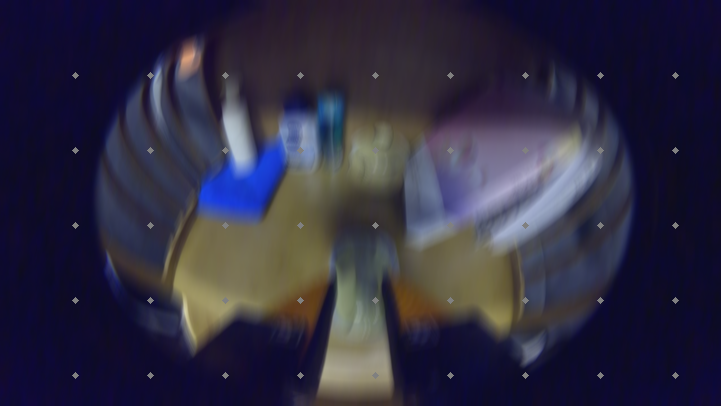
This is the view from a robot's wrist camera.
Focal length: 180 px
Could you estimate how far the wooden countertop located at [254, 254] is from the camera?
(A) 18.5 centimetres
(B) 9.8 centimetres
A
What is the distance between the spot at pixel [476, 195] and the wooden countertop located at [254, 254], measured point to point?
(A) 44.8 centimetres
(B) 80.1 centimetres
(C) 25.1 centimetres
C
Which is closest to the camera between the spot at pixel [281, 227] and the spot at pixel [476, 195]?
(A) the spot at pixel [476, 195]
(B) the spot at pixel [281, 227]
A
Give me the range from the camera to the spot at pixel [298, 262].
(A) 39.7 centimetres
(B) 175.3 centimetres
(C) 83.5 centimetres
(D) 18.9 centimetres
D
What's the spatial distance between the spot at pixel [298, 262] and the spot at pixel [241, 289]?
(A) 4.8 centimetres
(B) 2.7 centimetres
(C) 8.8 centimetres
C
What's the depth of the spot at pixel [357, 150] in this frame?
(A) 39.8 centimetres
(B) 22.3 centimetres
B
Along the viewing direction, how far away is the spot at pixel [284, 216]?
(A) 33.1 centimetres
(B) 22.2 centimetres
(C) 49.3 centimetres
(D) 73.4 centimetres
B
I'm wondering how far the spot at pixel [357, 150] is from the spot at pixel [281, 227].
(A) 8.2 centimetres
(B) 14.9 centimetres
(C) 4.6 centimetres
B
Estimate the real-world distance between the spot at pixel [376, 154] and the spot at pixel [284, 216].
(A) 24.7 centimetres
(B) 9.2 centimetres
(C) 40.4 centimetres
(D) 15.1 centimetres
D
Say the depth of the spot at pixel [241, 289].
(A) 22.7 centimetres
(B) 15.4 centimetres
B
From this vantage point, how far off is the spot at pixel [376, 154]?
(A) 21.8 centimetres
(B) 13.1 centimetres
A
